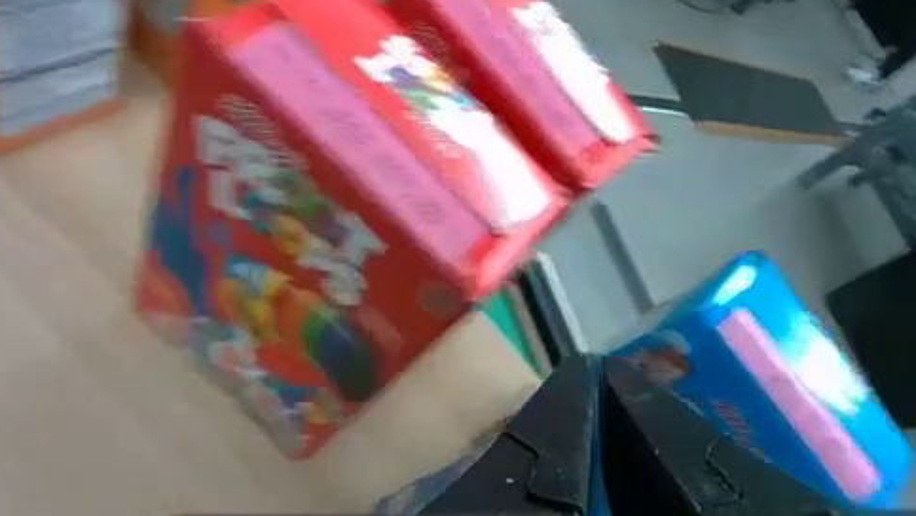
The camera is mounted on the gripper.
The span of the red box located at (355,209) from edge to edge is 69 millimeters.
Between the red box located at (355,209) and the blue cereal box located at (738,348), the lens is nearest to the red box.
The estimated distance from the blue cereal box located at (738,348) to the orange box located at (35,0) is 197 millimeters.
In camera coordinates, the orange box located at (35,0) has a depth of 156 millimeters.
